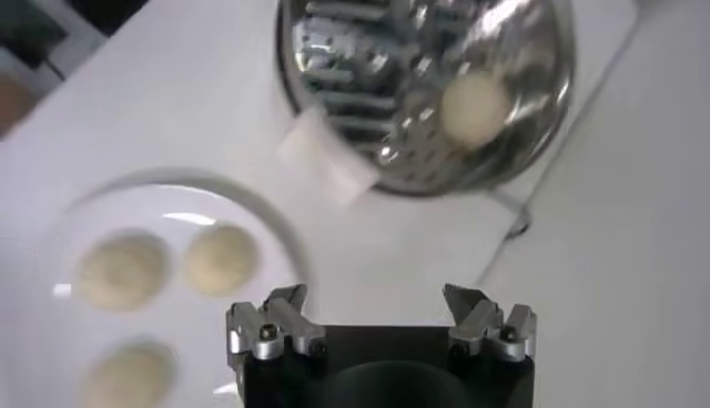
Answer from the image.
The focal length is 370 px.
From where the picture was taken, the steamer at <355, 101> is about 36.8 centimeters away.
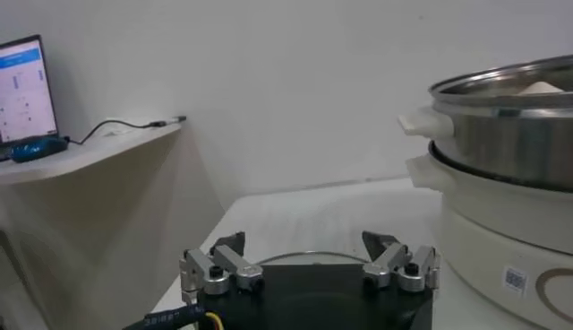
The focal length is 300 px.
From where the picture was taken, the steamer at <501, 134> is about 23.8 centimeters away.
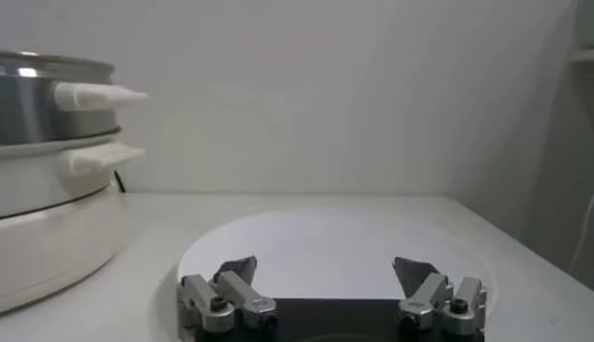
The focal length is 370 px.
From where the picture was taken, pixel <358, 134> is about 69.4 centimeters away.
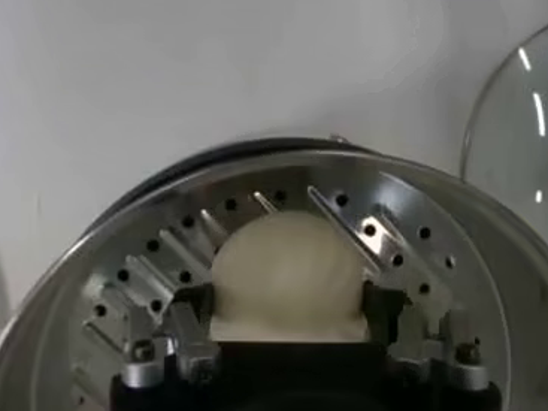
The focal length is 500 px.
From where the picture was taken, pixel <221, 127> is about 40.6 centimeters away.
